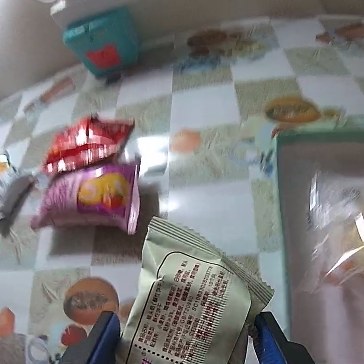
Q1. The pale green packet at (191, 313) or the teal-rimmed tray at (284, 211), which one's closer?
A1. Pretty sure it's the pale green packet.

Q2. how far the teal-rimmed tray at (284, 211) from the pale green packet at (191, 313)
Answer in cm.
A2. Looks like 11.2 centimetres.

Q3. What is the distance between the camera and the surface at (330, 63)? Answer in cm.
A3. The surface at (330, 63) sits about 28.0 centimetres away.

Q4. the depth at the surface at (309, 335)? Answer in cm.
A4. About 14.9 centimetres from the camera.

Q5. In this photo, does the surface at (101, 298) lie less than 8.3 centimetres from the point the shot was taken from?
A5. No

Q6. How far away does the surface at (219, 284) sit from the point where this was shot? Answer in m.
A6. Around 0.106 metres.

